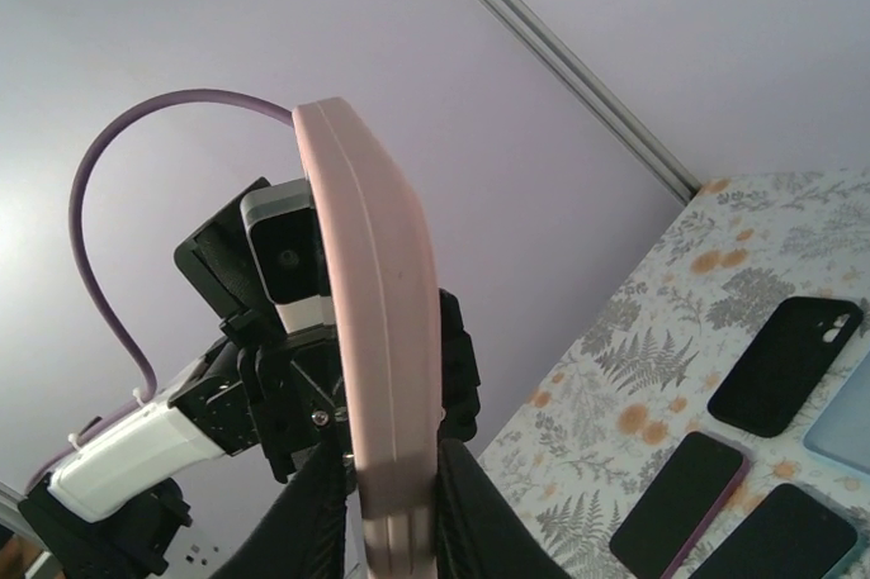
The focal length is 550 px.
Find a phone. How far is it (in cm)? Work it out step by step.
Position in the image: (696, 480)
Endpoints: (650, 486), (705, 526)
Size in the image = sqrt((705 - 650)**2 + (526 - 486)**2) = 68 px
True size ~ 6.3 cm
Distance = focal length * true size / size in the image = 550 * 6.3 / 68 = 51.0 cm
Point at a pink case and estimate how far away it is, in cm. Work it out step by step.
Position in the image: (376, 237)
Endpoints: (341, 344), (439, 328)
Size in the image = sqrt((439 - 341)**2 + (344 - 328)**2) = 99 px
True size ~ 1.2 cm
Distance = focal length * true size / size in the image = 550 * 1.2 / 99 = 6.7 cm
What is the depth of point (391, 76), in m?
0.791
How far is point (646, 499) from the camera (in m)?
0.531
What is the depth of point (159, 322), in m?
0.789
